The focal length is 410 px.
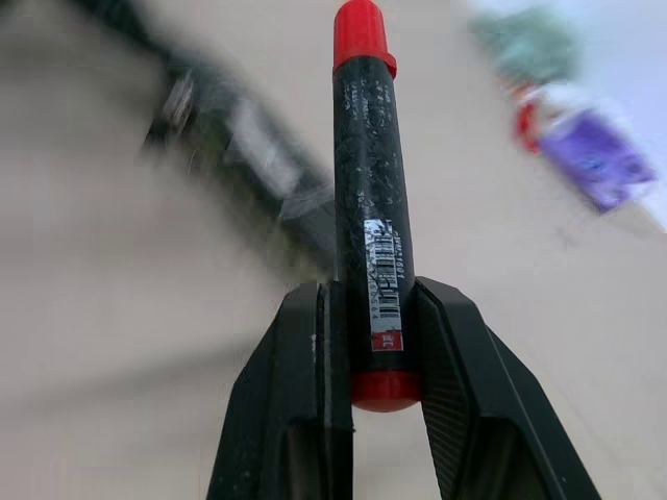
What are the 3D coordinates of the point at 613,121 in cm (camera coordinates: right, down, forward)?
(40.3, -18.1, 57.5)

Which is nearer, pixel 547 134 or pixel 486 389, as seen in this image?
pixel 486 389

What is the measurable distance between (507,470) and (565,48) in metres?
0.70

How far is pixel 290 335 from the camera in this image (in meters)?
0.07

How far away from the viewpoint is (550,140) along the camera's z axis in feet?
1.68

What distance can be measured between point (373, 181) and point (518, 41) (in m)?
0.65

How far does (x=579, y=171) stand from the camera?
0.50m

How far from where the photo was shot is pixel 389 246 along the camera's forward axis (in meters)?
0.09

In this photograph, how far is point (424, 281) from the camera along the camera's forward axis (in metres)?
0.09

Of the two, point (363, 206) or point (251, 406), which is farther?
point (363, 206)

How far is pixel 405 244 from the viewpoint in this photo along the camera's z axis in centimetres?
9.2

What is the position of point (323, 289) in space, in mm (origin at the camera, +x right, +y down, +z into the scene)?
(-1, 8, 84)

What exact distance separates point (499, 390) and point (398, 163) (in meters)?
0.06

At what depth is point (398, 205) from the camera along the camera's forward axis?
95mm

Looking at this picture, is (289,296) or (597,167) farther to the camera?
(597,167)

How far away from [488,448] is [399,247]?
4.3 cm

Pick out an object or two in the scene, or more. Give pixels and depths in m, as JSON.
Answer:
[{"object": "red marker", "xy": [367, 208], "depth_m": 0.093}]

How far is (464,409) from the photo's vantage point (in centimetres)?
6.1
